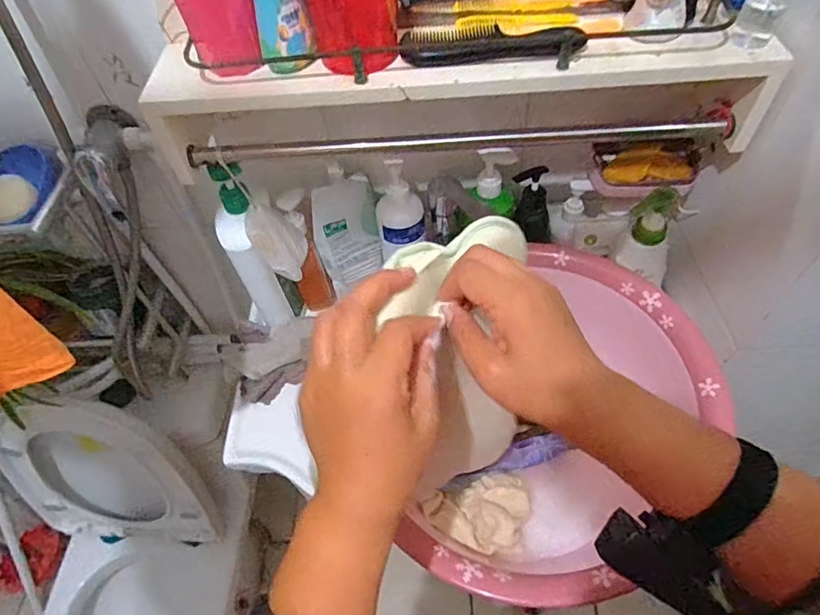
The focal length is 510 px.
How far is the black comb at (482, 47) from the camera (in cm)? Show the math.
Opposite edges: (400, 44), (587, 44)
Actual size ≈ 17.5 cm
Size in pixels = 587 - 400 = 187 px
Distance from the camera = focal length × actual size / size in pixels = 510 × 17.5 / 187 = 47.7 cm
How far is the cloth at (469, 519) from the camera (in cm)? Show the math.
Opposite edges: (422, 511), (530, 511)
Actual size ≈ 11.7 cm
Size in pixels = 530 - 422 = 108 px
Distance from the camera = focal length × actual size / size in pixels = 510 × 11.7 / 108 = 55.2 cm
